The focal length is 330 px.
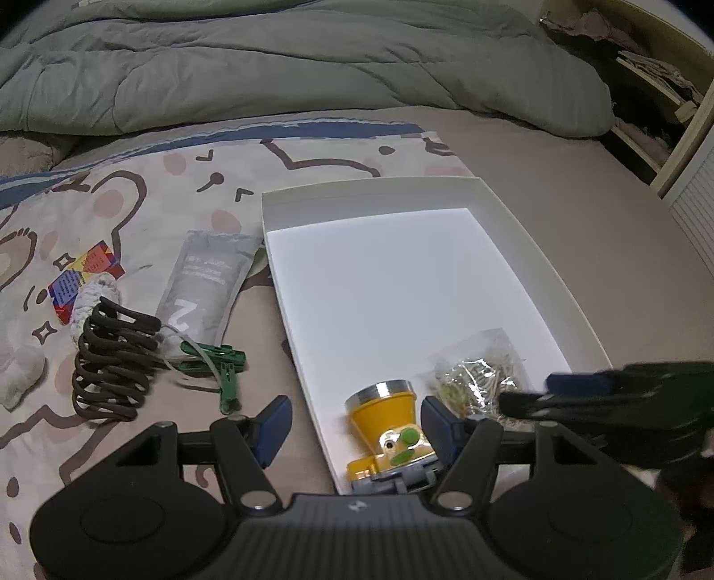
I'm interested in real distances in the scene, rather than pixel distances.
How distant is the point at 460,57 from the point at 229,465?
869 millimetres

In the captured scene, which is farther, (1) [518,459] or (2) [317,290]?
(2) [317,290]

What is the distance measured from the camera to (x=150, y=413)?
0.731ft

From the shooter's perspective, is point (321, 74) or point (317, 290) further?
point (321, 74)

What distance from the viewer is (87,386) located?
199 mm

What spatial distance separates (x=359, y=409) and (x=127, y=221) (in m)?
0.344

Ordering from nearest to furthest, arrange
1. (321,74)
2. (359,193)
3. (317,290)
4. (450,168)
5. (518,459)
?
(518,459)
(317,290)
(359,193)
(450,168)
(321,74)

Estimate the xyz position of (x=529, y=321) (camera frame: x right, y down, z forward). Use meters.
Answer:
(0.191, -0.003, 0.330)

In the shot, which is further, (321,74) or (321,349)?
(321,74)

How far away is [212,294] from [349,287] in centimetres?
12.9

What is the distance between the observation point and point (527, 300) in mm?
347

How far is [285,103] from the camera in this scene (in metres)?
0.511

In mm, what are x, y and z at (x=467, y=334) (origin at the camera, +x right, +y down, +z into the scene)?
(107, 9, 308)

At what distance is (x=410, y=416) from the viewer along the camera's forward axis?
216 mm

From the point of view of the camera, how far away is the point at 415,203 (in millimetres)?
383

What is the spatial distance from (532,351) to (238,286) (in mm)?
298

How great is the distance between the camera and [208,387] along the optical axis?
0.244m

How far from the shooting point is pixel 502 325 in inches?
12.64

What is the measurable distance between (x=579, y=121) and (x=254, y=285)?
1.053m

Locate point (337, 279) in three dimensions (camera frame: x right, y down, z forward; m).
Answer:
(-0.018, -0.044, 0.322)

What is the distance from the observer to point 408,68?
546mm

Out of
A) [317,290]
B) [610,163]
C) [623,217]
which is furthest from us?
[610,163]

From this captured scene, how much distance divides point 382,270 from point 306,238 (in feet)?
0.288
